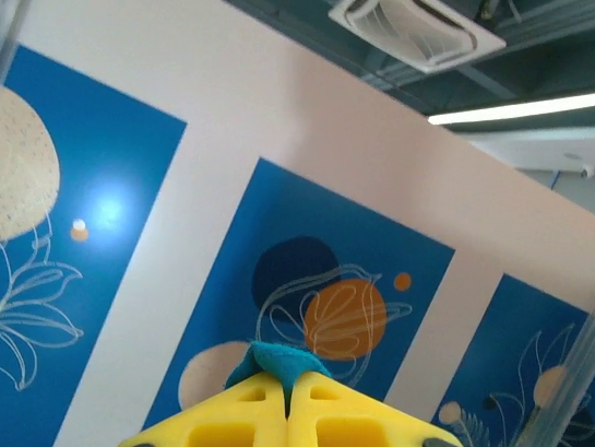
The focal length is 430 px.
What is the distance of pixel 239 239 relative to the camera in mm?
706

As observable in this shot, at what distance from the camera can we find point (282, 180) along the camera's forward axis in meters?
0.71

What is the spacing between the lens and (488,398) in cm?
89.9

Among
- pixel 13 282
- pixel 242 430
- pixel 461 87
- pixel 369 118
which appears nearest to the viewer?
pixel 242 430

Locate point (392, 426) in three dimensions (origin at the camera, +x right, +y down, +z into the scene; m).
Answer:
(0.015, 0.032, 0.067)

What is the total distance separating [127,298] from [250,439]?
663 mm

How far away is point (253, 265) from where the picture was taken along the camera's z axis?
2.360ft

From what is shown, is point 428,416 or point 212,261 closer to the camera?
point 212,261

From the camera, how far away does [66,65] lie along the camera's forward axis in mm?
599

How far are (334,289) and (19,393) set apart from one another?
542 millimetres

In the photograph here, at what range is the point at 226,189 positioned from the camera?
2.255 feet

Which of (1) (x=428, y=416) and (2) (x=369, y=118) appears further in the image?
(1) (x=428, y=416)

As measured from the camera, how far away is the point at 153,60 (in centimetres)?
62.9

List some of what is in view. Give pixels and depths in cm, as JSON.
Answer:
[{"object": "teal cloth", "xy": [282, 359], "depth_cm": 9.1}]

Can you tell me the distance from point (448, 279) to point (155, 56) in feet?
2.10

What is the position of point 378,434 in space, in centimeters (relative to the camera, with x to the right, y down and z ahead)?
(1.3, 3.4, 6.9)

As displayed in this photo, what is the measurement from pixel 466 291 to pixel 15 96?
82.7 centimetres

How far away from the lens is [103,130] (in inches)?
24.61
